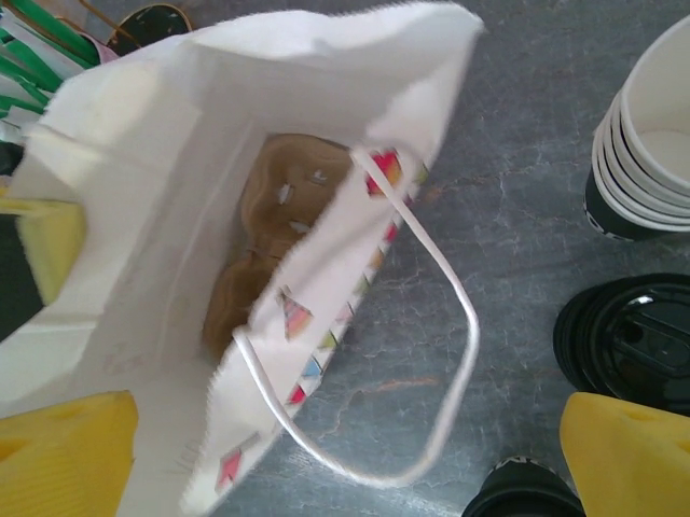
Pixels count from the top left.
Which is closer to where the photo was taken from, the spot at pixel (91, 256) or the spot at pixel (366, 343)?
spot at pixel (91, 256)
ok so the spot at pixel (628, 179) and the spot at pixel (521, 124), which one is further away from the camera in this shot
spot at pixel (521, 124)
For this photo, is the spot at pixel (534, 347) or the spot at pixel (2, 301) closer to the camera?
spot at pixel (2, 301)
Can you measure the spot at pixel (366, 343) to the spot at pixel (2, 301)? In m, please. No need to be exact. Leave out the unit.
0.29
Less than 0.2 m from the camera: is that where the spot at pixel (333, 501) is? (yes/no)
No
